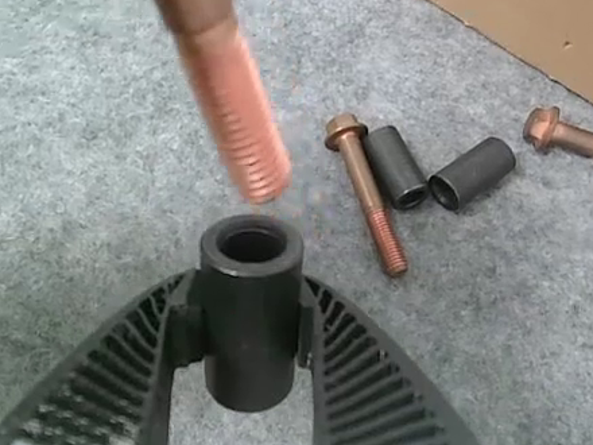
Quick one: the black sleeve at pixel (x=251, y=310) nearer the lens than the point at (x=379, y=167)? Yes
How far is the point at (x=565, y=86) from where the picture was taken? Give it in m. 0.295
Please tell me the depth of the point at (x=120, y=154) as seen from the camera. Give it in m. 0.276
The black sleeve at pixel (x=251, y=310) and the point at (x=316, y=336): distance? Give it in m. 0.013
